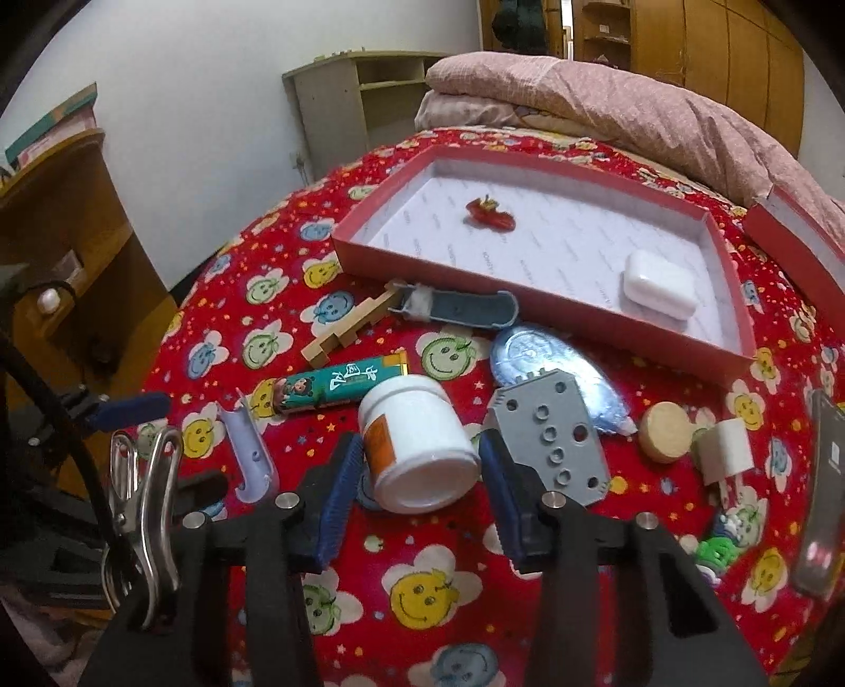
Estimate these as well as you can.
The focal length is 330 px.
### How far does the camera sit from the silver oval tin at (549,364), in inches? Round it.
About 6 inches.

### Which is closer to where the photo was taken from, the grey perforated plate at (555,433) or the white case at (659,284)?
The grey perforated plate is closer.

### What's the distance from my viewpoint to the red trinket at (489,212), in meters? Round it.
The depth is 0.23 meters.

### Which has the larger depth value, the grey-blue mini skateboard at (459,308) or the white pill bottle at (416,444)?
The grey-blue mini skateboard is the farther one.

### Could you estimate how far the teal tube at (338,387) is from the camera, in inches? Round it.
It's 6 inches away.

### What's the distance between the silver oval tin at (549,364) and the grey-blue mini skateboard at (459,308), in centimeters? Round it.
I get 6 centimeters.

